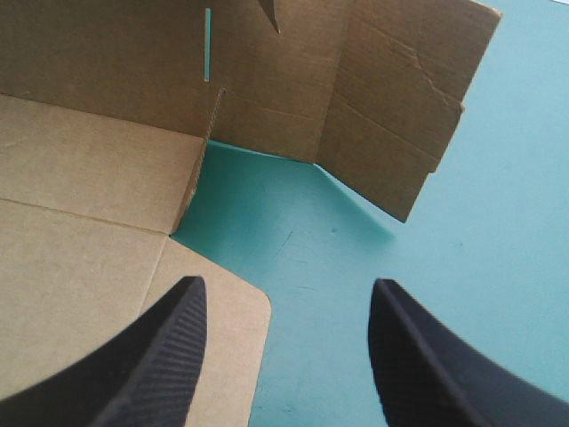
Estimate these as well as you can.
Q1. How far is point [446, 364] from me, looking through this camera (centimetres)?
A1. 7.9

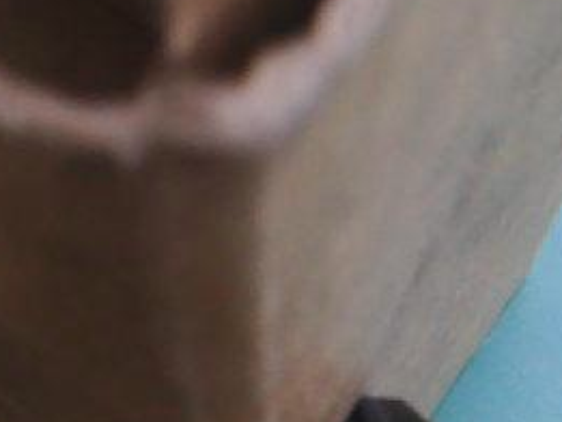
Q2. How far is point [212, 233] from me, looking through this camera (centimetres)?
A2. 6.1

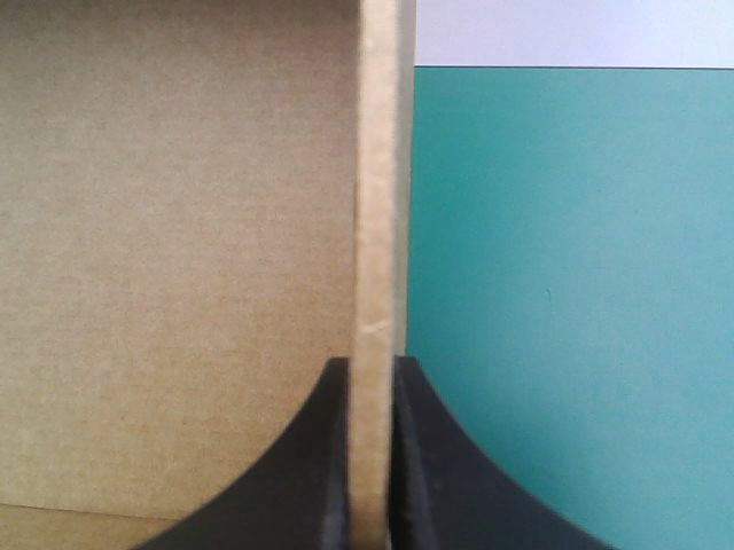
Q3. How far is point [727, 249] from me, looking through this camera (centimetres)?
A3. 38.6

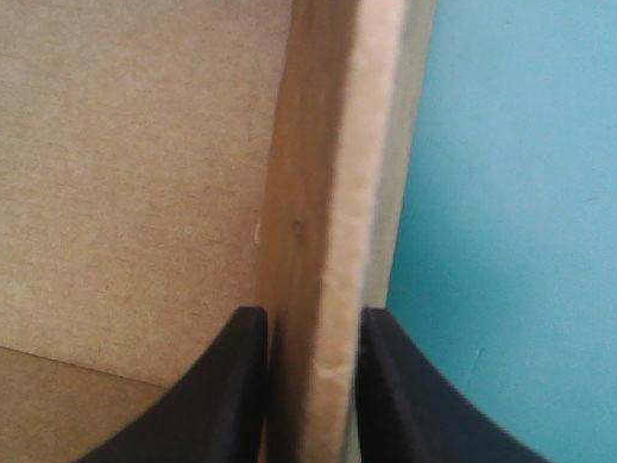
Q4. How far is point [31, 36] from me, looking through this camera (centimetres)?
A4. 18.1

